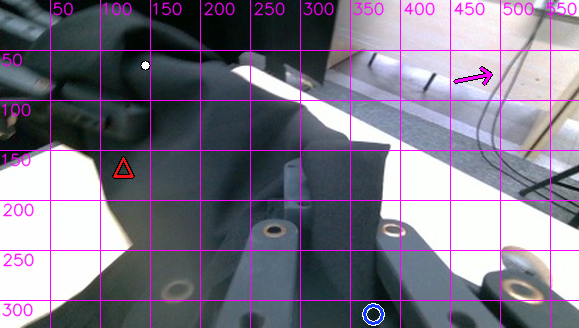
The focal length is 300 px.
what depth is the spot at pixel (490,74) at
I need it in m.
1.258
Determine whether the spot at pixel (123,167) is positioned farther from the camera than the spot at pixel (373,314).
Yes
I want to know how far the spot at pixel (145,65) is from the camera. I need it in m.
0.145
